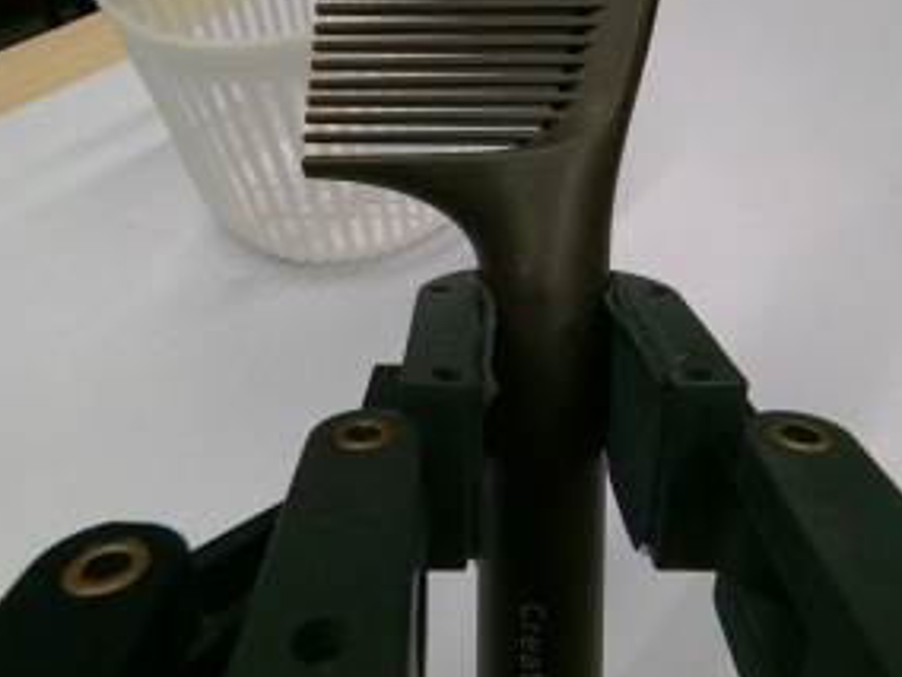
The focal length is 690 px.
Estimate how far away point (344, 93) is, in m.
0.091
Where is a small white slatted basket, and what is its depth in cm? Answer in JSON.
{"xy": [208, 7], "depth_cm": 23.4}
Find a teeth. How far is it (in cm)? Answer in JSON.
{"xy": [455, 30], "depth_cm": 9.1}
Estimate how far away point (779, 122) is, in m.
0.307
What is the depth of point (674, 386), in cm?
7.5
